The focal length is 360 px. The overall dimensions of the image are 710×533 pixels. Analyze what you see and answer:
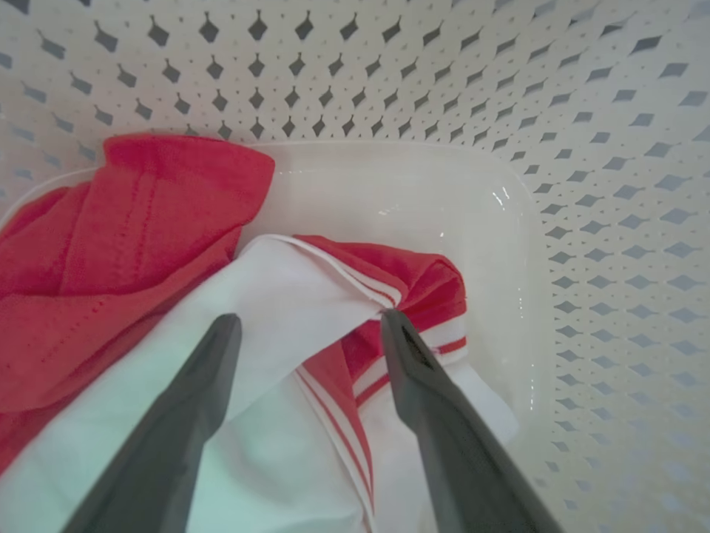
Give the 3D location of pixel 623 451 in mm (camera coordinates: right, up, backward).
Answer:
(101, -70, -143)

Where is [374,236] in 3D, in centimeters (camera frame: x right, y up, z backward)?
(0.7, 1.2, -14.9)

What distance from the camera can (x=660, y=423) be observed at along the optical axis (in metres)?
0.132

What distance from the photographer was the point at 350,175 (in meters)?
0.143

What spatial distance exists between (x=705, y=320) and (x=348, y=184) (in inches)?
4.86

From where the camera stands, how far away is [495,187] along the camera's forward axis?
0.154 m

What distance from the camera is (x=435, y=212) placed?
0.155m

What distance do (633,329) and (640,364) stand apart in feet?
0.042

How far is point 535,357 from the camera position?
0.537ft

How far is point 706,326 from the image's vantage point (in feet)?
0.380

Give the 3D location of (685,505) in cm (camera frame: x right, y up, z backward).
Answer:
(11.1, -8.0, -12.5)

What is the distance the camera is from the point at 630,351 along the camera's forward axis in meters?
0.138

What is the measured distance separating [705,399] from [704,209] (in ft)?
0.196

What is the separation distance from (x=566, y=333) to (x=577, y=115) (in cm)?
8.5

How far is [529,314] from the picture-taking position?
163 millimetres

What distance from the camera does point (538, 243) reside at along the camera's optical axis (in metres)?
0.154

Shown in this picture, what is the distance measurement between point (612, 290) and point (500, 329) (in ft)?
0.143
